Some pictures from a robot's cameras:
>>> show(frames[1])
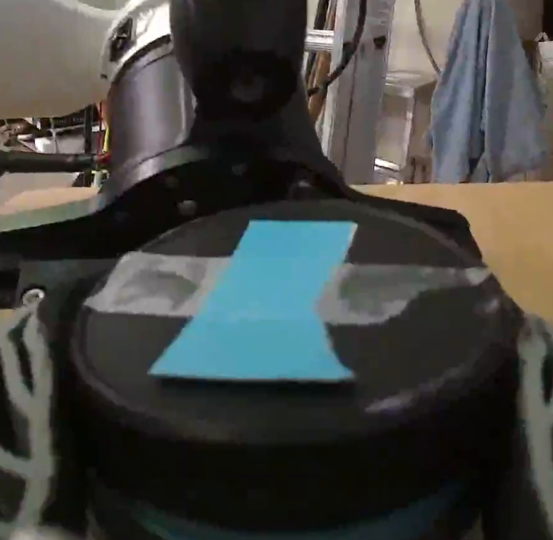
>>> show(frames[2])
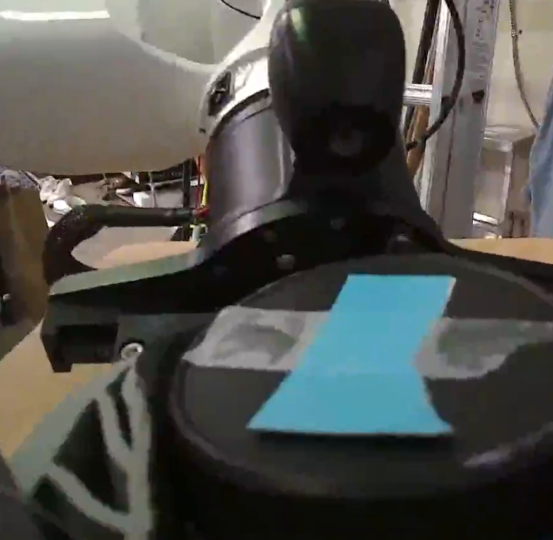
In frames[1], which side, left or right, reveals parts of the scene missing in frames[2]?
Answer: right
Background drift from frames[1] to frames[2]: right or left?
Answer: right
